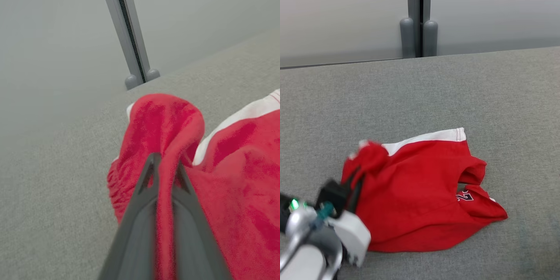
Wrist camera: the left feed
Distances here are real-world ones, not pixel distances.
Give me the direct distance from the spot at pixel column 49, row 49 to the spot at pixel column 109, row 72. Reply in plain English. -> Going straight from the spot at pixel column 49, row 49 to the spot at pixel column 109, row 72 covers 15.5 centimeters.
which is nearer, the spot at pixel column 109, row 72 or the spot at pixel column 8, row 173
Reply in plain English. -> From the camera's viewpoint, the closer of the spot at pixel column 109, row 72 and the spot at pixel column 8, row 173 is the spot at pixel column 8, row 173.
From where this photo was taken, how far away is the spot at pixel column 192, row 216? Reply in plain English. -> The distance between the lens and the spot at pixel column 192, row 216 is 6.9 centimeters.
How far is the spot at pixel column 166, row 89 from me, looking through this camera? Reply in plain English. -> The estimated depth of the spot at pixel column 166, row 89 from the camera is 33.4 centimeters.
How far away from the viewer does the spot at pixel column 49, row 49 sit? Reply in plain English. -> In camera coordinates, the spot at pixel column 49, row 49 has a depth of 56.3 centimeters.
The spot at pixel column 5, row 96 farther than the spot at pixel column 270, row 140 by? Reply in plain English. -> The front-to-back separation from the spot at pixel column 270, row 140 back to the spot at pixel column 5, row 96 is 41.3 centimeters.
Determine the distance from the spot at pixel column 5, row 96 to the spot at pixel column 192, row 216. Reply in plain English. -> The actual distance between the spot at pixel column 5, row 96 and the spot at pixel column 192, row 216 is close to 64.5 centimeters.
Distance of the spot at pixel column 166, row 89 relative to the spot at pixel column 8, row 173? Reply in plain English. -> Measured in 3D, the distance from the spot at pixel column 8, row 173 to the spot at pixel column 166, row 89 is 23.9 centimeters.
